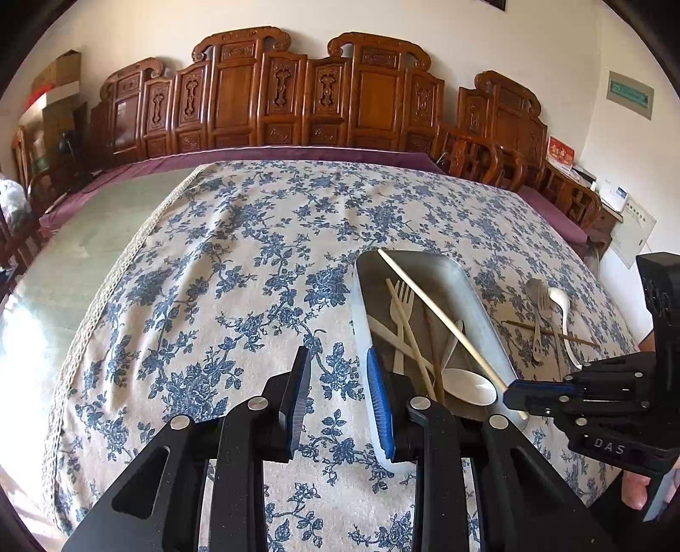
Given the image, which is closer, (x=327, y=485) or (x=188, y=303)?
(x=327, y=485)

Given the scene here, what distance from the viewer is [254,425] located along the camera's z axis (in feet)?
0.235

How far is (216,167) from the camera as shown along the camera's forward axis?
55.0cm

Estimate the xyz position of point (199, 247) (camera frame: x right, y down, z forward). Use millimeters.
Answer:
(-194, -58, 323)

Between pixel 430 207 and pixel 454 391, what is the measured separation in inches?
15.36

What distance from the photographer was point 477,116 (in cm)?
105.8

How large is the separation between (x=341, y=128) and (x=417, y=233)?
0.974 metres

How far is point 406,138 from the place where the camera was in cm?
113.1

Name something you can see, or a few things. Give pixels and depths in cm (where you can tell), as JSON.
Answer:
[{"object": "grey metal tray", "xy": [361, 297]}, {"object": "blue floral tablecloth", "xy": [238, 271], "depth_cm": 30.4}]

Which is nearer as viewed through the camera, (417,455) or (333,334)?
(417,455)

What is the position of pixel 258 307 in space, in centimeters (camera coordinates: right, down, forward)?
(-8.6, 2.0, 26.9)

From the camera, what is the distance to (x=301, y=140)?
111.0 centimetres

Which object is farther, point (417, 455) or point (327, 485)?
point (327, 485)

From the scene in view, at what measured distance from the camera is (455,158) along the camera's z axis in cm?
95.9

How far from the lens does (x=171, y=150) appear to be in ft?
3.388

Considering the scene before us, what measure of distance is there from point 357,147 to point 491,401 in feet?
4.102

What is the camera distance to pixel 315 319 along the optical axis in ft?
0.871

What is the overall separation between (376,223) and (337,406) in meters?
0.299
